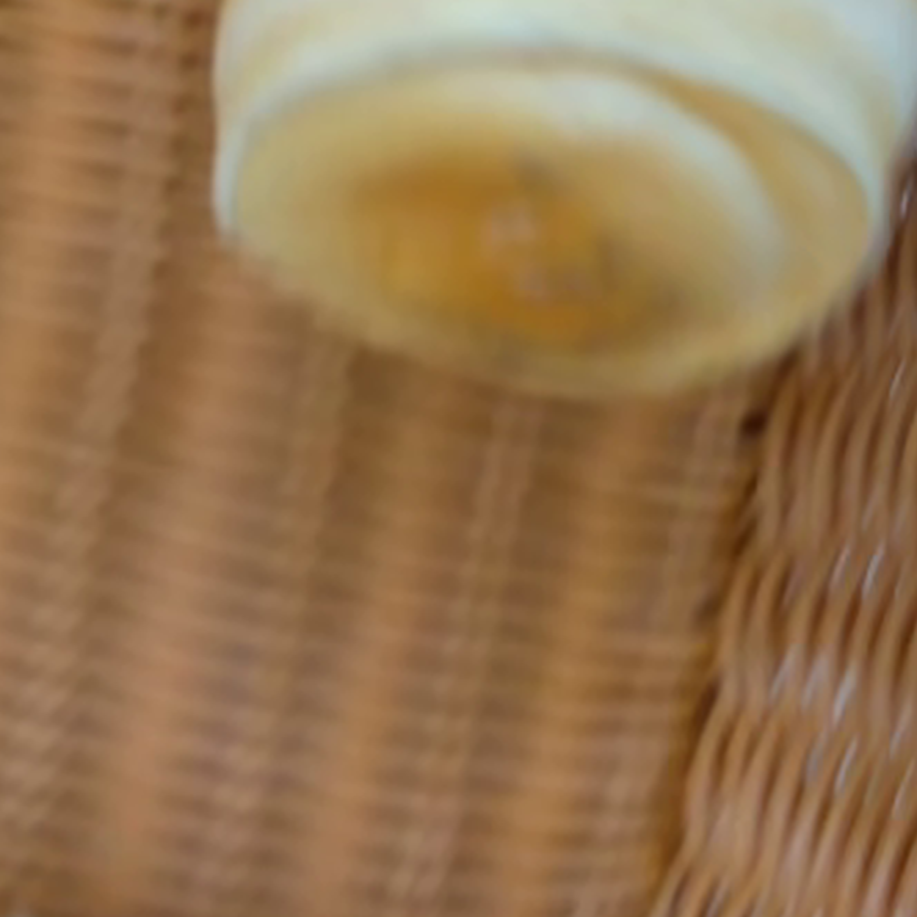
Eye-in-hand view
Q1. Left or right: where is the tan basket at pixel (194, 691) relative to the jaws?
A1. Left.

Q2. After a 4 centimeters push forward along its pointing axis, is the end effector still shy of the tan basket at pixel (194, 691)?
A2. Yes.

